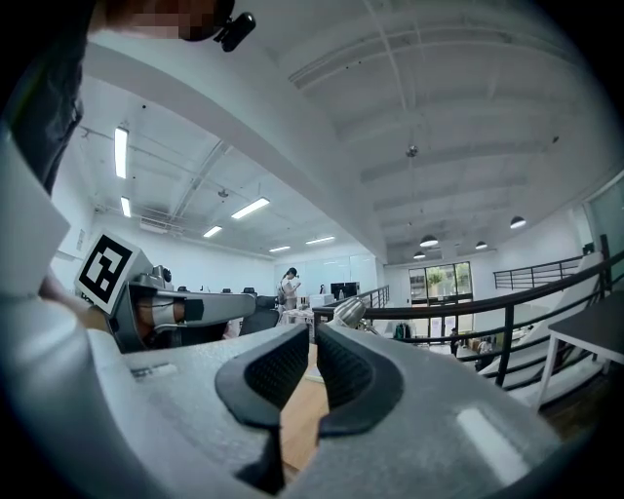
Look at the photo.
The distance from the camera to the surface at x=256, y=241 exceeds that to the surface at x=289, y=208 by 6.9 feet.
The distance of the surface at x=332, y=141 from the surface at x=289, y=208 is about 8.8 feet.
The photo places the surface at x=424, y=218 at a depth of 16.1 feet.
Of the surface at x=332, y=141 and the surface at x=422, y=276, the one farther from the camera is the surface at x=422, y=276.
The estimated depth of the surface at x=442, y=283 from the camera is 18.8 feet.
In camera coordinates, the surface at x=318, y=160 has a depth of 4.9 feet.
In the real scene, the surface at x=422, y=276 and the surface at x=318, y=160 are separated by 25.0 feet, point to point.
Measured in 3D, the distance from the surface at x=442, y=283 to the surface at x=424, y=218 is 11.6 feet.
